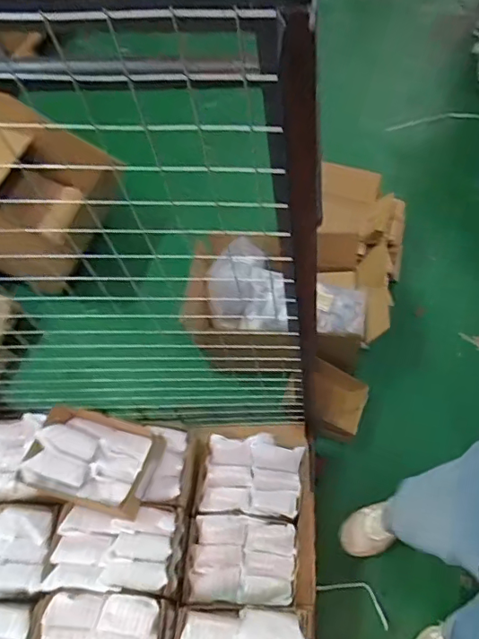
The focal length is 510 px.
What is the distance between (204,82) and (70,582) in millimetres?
847

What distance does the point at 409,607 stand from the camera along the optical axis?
1142mm

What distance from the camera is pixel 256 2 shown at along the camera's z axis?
13.95 inches

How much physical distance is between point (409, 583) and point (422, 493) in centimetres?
59.4

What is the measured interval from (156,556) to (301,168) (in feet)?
2.453

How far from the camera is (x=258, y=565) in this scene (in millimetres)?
970

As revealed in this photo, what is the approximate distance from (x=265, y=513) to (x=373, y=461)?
42.5cm

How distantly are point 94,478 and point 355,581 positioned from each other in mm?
663

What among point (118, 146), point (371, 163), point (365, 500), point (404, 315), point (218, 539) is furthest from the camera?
point (371, 163)

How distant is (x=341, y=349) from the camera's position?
129.2 centimetres

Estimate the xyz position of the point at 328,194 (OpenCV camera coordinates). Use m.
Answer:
(0.268, -0.369, 1.486)

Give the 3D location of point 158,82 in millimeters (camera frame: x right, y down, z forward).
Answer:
(-61, -186, 414)

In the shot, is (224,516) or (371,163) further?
(371,163)

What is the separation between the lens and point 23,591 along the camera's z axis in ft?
3.082

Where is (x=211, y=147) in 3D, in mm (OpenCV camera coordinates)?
(-23, -154, 464)

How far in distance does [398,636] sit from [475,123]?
161.7cm

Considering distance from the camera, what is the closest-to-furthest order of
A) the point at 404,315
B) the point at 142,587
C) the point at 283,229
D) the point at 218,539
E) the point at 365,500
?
the point at 283,229 < the point at 142,587 < the point at 218,539 < the point at 365,500 < the point at 404,315

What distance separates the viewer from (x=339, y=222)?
1546 millimetres

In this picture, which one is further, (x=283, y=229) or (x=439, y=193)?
(x=439, y=193)

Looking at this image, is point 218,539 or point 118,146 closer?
point 118,146

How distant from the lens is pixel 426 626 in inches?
43.53

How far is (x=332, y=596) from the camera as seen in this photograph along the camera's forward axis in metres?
1.178

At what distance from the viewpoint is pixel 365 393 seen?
1.302m
